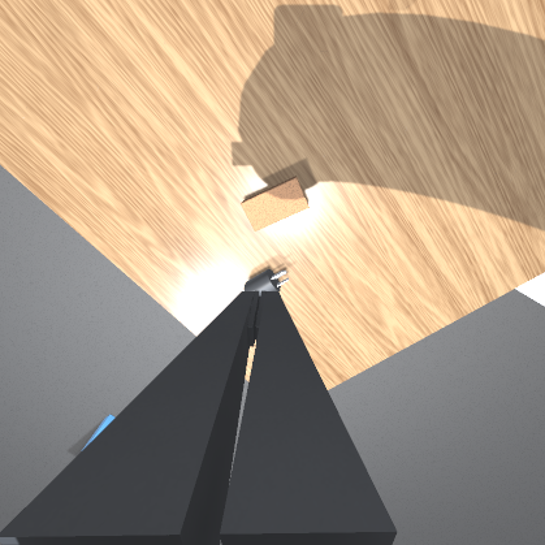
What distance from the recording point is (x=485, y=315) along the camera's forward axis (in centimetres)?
134.3

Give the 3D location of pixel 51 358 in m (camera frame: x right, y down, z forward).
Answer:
(-1.365, 0.507, 1.712)

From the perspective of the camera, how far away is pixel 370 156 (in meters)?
0.27

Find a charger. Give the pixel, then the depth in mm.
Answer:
[265, 281], 316 mm

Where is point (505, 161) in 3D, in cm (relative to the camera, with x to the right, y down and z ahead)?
(27.3, -13.2, 25.7)

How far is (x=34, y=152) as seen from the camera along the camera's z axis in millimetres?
299

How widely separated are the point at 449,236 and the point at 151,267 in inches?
15.80

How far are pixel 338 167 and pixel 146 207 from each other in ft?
0.80

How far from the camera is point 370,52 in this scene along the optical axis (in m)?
0.23

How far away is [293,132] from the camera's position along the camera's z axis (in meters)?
0.26

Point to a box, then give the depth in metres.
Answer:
(275, 203), 0.275 metres

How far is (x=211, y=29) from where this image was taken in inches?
9.04

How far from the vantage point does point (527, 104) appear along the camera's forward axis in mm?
230

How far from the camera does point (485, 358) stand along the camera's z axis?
4.846 feet
